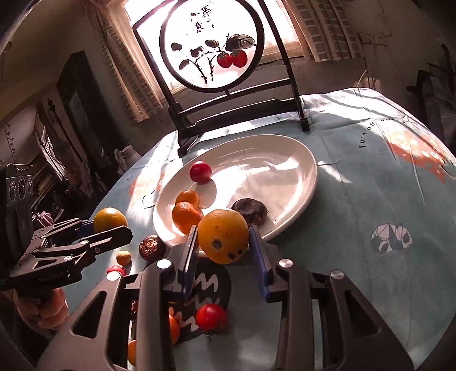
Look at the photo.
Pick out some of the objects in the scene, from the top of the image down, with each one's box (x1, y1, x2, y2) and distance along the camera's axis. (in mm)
- plaid curtain: [83, 0, 162, 124], 1045 mm
- red cherry tomato: [231, 50, 248, 68], 331 mm
- red cherry tomato: [217, 52, 232, 68], 348 mm
- white oval plate: [153, 135, 317, 246], 264 mm
- white pitcher: [114, 145, 142, 175], 991 mm
- red cherry tomato: [190, 161, 212, 184], 311 mm
- dark brown mushroom: [231, 198, 268, 226], 195 mm
- dark brown mushroom: [139, 235, 166, 263], 223 mm
- small yellow fruit: [116, 250, 132, 266], 235 mm
- red cherry tomato: [196, 304, 227, 332], 122 mm

